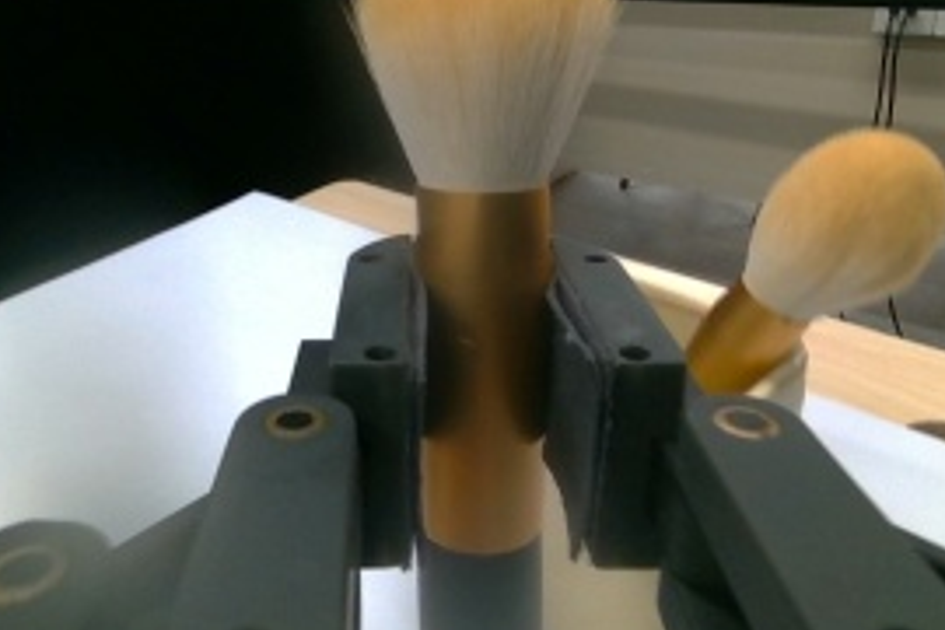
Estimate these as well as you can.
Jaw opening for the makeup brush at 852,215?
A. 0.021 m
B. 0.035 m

B

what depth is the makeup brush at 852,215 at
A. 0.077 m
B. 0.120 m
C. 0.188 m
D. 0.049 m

C

